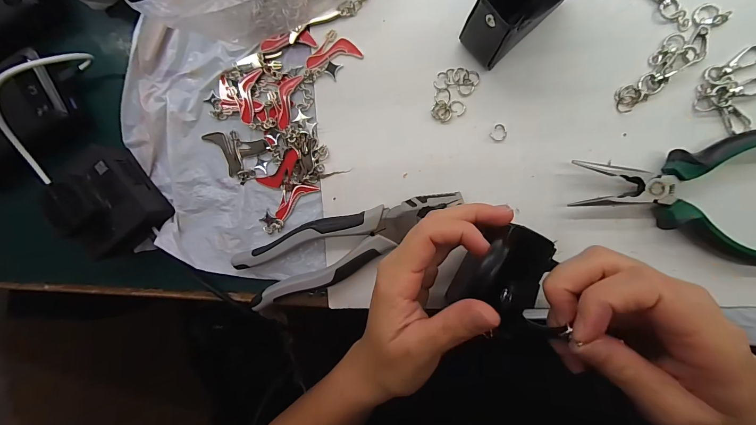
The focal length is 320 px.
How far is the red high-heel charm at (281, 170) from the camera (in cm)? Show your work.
Edges: (260, 183), (296, 150)
Physical size across the view ~ 4.2 cm
Apparent size = sqrt((296 - 260)**2 + (183 - 150)**2) = 49 px
Depth = focal length * physical size / apparent size = 320 * 4.2 / 49 = 27.4 cm
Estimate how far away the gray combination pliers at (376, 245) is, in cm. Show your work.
Edges: (257, 295), (462, 202)
Physical size across the view ~ 18.9 cm
Apparent size = sqrt((462 - 257)**2 + (295 - 202)**2) = 225 px
Depth = focal length * physical size / apparent size = 320 * 18.9 / 225 = 26.9 cm
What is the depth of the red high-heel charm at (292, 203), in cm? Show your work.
Edges: (276, 218), (314, 185)
Physical size across the view ~ 4.4 cm
Apparent size = sqrt((314 - 276)**2 + (218 - 185)**2) = 50 px
Depth = focal length * physical size / apparent size = 320 * 4.4 / 50 = 28.2 cm
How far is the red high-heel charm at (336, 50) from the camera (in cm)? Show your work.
Edges: (305, 65), (362, 53)
Physical size across the view ~ 4.7 cm
Apparent size = sqrt((362 - 305)**2 + (65 - 53)**2) = 58 px
Depth = focal length * physical size / apparent size = 320 * 4.7 / 58 = 25.9 cm
